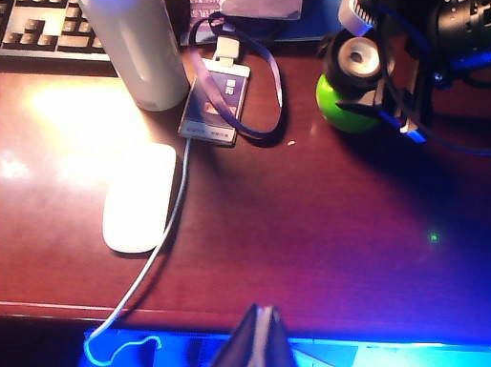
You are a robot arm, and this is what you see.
(1) Tell me the gap between the fingertips and the white mouse at [137, 204].
A. 360 millimeters B. 178 millimeters C. 87 millimeters D. 731 millimeters
Solution: A.
